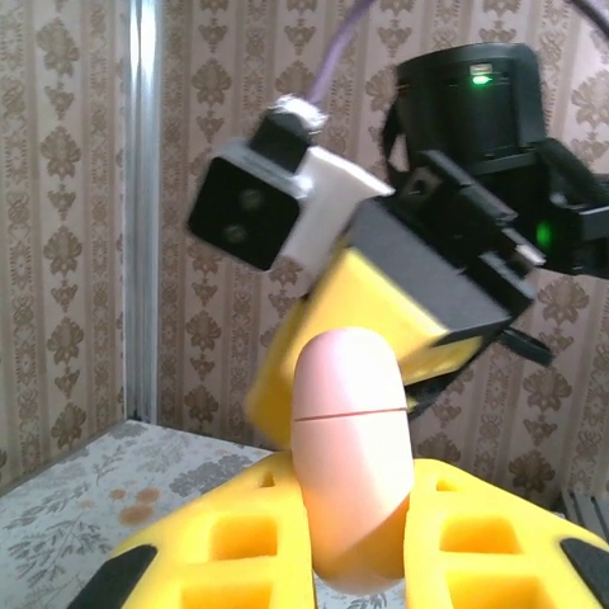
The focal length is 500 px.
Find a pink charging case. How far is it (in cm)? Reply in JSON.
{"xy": [350, 463], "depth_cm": 7.4}
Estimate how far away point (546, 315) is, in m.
0.70
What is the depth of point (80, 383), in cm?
77.1
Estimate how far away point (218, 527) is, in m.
0.07
